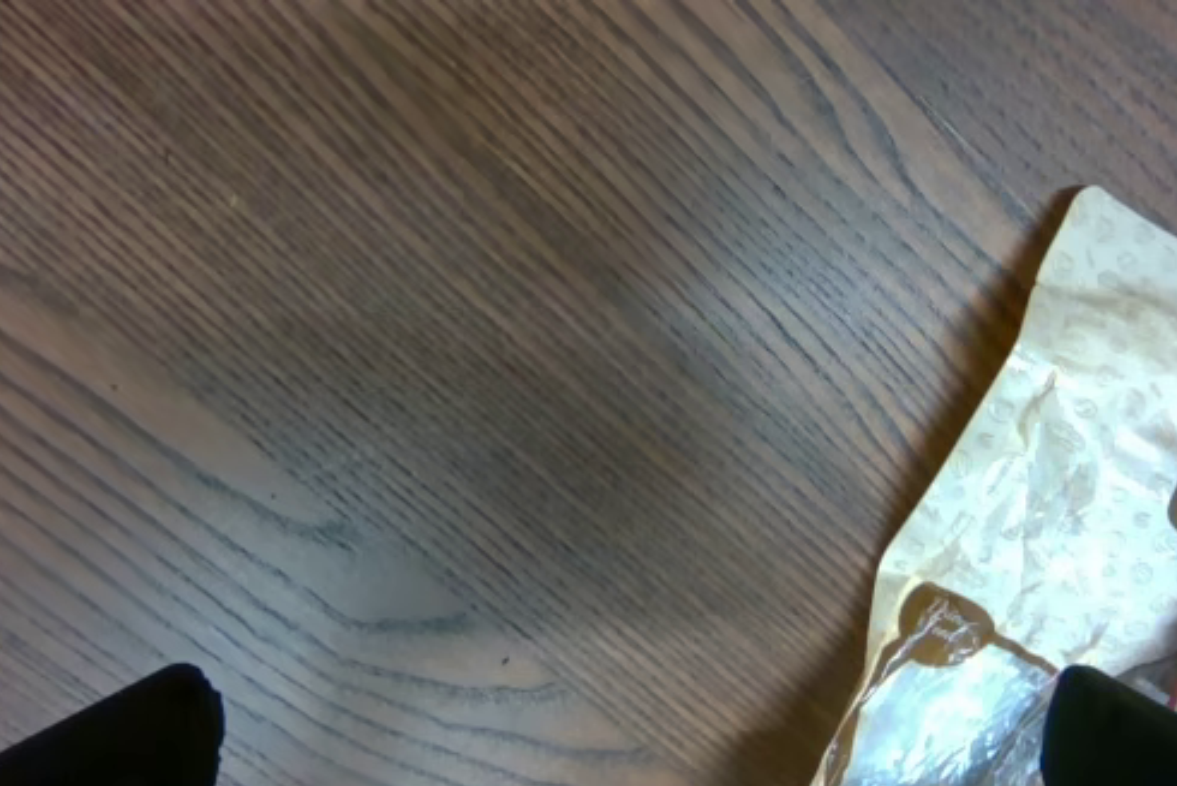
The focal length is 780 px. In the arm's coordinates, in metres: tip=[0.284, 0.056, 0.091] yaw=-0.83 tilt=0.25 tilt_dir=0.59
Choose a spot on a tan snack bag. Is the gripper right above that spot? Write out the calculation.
Tan snack bag: at (1163, 467)
Where the gripper would land: (599, 488)
Gap right in the picture ≈ 0.123 m
Gap up in the picture ≈ 0.012 m
Picture right, in the arm's axes = (cos(yaw), sin(yaw)) = (cos(-0.83), sin(-0.83)) = (0.675, -0.738)
Picture up, in the arm's axes = (-sin(yaw), cos(yaw)) = (0.738, 0.675)
Move = gap right × picture right + gap up × picture up = 0.123 × (0.675, -0.738) + 0.012 × (0.738, 0.675) = (0.092, -0.083) m
Goal = tip + move = (0.284, 0.056) + (0.092, -0.083) = (0.376, -0.027) m
Distance to move = √(0.092² + (-0.083)²) = 0.124 m
Lined up (within 0.02 m)? 0.124 ≥ 0.02, so no
